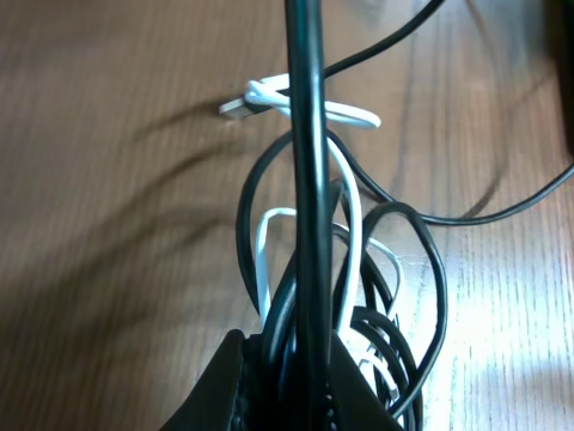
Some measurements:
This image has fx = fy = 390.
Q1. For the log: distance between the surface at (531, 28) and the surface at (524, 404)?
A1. 0.275 metres.

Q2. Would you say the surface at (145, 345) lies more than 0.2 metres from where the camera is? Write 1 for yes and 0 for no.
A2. 0

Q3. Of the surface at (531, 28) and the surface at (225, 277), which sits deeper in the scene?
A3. The surface at (531, 28).

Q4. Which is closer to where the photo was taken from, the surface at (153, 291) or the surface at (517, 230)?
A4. The surface at (153, 291).

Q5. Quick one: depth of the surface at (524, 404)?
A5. 0.218 metres.

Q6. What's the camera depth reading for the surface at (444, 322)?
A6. 0.214 metres.

